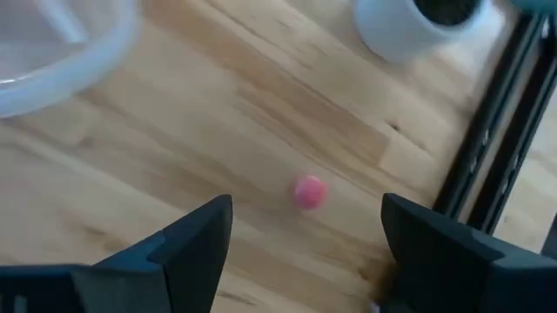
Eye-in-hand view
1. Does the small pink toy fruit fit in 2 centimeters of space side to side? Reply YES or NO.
NO
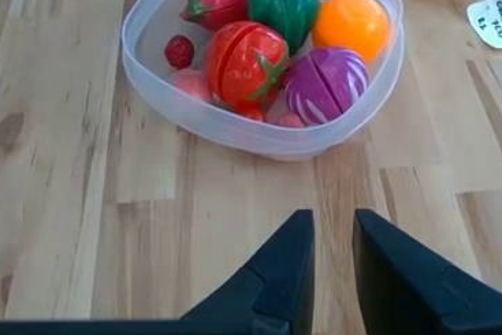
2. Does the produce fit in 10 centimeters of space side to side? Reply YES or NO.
YES
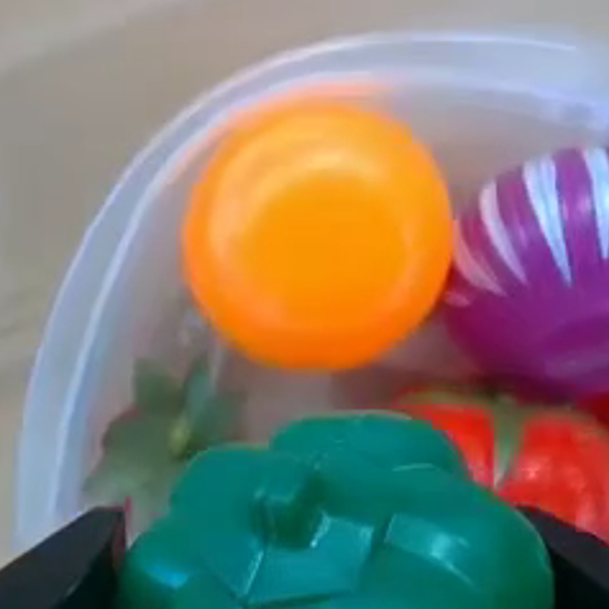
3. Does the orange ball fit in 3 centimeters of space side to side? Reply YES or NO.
NO
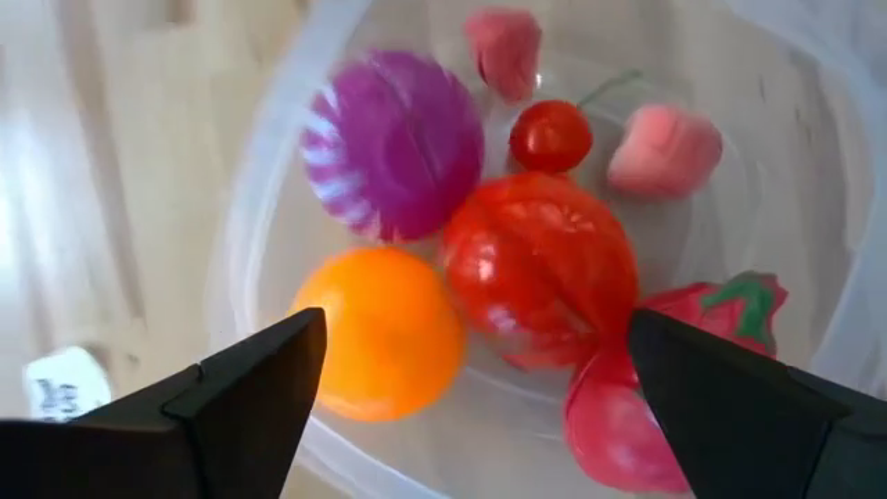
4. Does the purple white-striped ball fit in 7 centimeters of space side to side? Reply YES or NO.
YES
